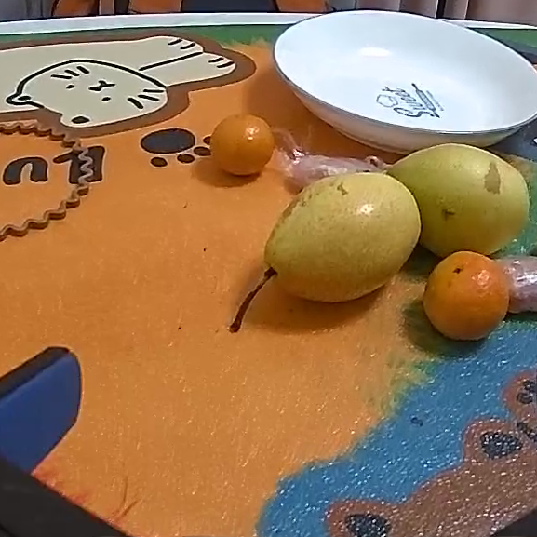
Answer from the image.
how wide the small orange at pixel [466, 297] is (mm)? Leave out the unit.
42

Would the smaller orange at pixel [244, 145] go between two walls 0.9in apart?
no

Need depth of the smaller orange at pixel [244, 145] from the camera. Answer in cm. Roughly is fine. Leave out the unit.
42

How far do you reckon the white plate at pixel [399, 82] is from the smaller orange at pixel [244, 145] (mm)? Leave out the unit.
186

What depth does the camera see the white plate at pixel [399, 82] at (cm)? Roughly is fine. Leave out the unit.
56

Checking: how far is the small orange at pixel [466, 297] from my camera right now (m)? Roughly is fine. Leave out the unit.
0.32

